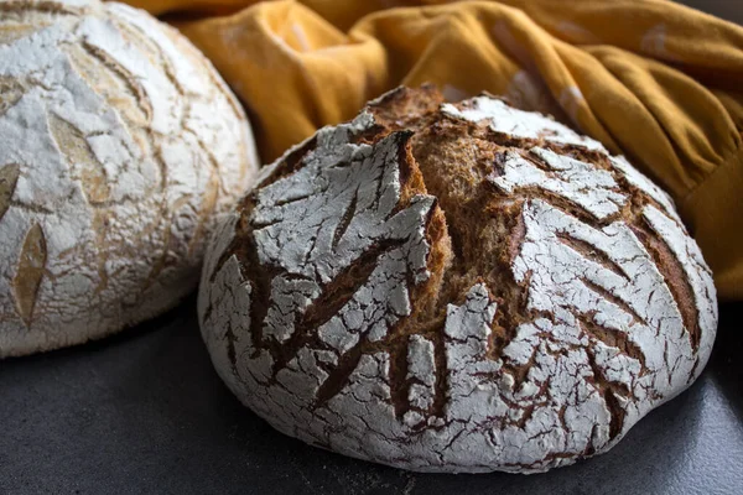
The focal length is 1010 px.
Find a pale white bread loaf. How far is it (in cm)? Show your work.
Pixel: (455, 292)
Endpoints: (202, 281), (715, 303)
Apparent span = sqrt((715 - 202)**2 + (303 - 281)**2) = 513 px
Real span ~ 22.0 cm
Depth = focal length * real span / apparent span = 1010 * 22.0 / 513 = 43.3 cm
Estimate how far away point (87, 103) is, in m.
0.494
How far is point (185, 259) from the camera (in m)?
0.528
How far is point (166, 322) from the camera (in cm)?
54.1
